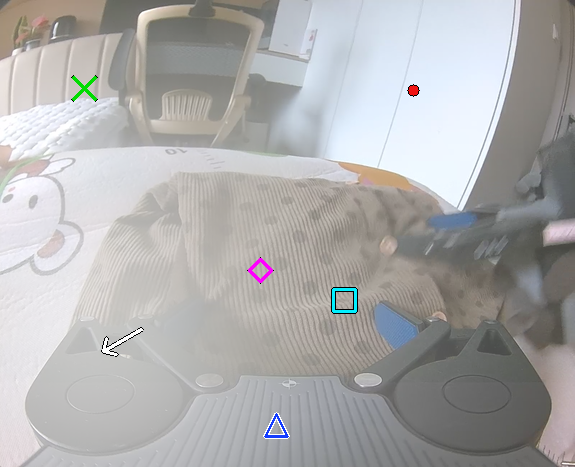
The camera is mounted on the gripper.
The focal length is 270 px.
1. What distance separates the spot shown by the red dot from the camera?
76.9 cm
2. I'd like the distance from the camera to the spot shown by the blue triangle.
4.7 cm
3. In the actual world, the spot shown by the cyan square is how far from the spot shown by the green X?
143.9 cm
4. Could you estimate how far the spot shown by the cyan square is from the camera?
14.5 cm
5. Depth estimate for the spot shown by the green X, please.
83.1 cm
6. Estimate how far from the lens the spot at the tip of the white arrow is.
6.2 cm
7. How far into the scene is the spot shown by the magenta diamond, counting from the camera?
15.8 cm
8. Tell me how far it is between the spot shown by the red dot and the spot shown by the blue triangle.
101.7 cm
